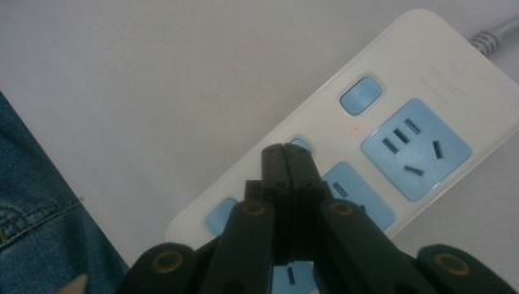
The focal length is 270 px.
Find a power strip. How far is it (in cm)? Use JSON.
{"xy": [408, 118], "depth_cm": 11.6}
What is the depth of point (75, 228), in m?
0.207
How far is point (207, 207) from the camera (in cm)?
12.6
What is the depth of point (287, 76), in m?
0.155
